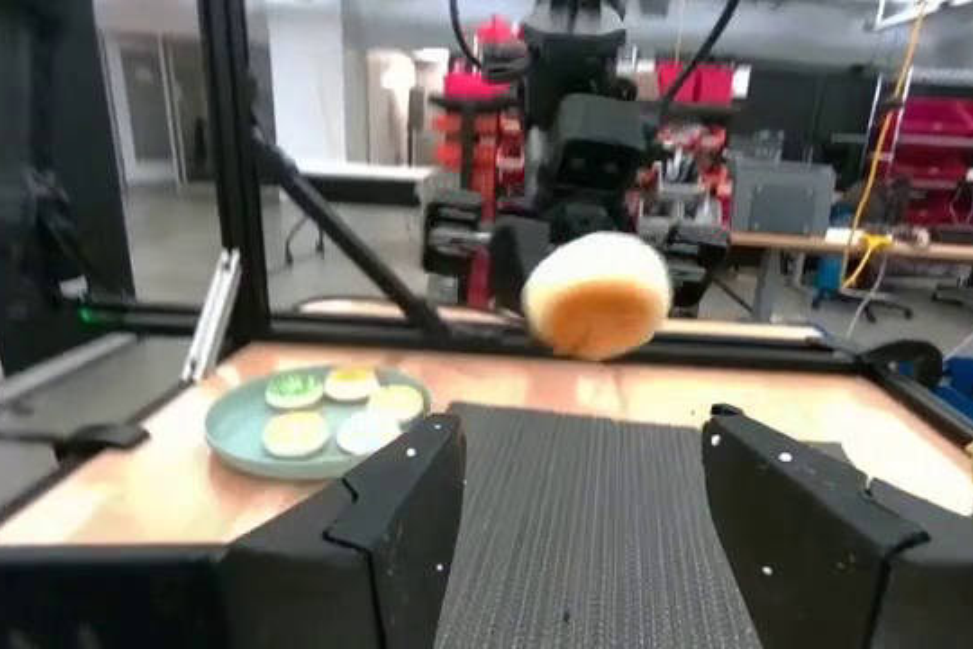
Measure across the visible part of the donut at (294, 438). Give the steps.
Physical size ≈ 5.2 cm
Edges: (262, 435), (328, 435)
Size in pixels = 328 − 262 = 66 px
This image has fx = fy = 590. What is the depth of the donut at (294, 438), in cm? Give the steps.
Distance = focal length × physical size ÷ size in pixels = 590 × 5.2 ÷ 66 = 46.5 cm
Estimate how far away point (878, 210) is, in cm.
248.3
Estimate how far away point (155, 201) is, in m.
3.86
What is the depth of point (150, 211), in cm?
379.5
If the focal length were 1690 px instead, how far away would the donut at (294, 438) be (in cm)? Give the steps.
Distance = focal length × physical size ÷ size in pixels = 1690 × 5.2 ÷ 66 = 133.2 cm
